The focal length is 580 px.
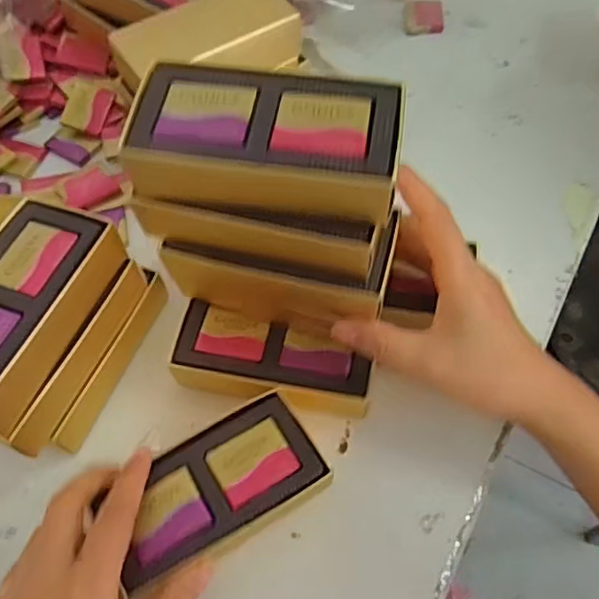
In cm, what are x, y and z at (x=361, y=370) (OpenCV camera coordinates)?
(3.5, 3.9, 32.0)

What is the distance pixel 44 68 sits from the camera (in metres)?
0.469

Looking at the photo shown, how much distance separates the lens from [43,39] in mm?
479

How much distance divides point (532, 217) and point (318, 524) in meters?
0.255

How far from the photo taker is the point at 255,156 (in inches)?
9.33

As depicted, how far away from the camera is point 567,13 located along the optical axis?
20.17 inches

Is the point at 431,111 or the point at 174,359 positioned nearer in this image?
the point at 174,359

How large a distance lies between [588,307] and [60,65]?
56.0 centimetres

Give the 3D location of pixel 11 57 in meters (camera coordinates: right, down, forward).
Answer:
(-0.231, -0.195, 0.466)

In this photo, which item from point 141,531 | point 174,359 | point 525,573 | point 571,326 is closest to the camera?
point 141,531

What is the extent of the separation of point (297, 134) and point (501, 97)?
11.53 inches

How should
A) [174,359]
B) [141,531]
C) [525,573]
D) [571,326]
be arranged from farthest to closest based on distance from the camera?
1. [525,573]
2. [571,326]
3. [174,359]
4. [141,531]

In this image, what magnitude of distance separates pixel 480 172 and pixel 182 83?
25.7cm

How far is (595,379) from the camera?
0.624m

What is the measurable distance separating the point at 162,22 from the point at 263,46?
0.067m

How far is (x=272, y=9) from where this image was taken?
1.265ft

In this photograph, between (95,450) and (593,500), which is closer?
(593,500)

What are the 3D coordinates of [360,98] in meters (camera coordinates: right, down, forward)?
(0.026, -0.085, 0.247)

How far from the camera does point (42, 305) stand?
0.277 m

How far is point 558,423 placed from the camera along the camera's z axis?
27.6 cm

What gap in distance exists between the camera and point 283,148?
237 mm

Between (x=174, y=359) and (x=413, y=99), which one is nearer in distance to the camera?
(x=174, y=359)

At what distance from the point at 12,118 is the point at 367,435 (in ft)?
1.206
